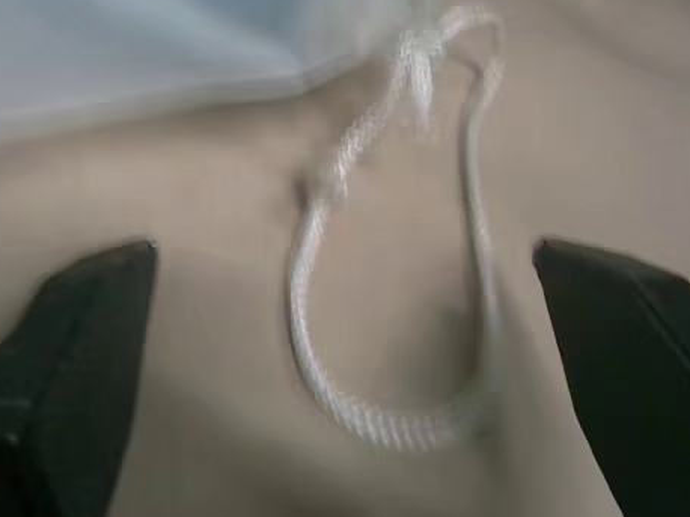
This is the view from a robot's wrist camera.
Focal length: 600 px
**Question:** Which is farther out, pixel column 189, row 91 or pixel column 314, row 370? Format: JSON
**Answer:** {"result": "pixel column 189, row 91"}

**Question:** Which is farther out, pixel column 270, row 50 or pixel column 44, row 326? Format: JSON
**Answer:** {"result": "pixel column 270, row 50"}

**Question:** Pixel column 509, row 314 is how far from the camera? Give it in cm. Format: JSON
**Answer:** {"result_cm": 10.9}

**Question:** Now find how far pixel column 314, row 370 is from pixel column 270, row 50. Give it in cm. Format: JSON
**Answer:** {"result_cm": 7.3}

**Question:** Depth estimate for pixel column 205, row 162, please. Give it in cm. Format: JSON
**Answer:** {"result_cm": 11.2}

